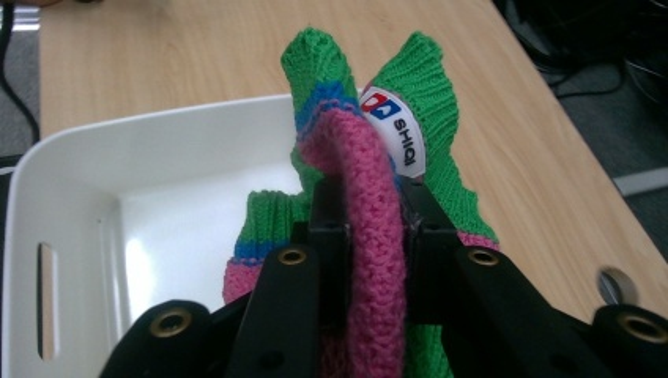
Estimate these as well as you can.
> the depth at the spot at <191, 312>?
6.0 centimeters
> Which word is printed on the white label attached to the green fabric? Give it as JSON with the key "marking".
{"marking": "SHIQI"}
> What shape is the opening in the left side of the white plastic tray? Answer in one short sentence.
It is a long, narrow slot.
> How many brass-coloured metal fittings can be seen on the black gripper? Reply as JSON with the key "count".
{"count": 4}
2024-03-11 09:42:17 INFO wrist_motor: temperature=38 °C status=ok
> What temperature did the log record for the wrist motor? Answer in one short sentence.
The wrist motor's temperature was 38 °C.
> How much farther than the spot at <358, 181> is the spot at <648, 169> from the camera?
132.4 centimeters
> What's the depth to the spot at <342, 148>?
9.4 centimeters
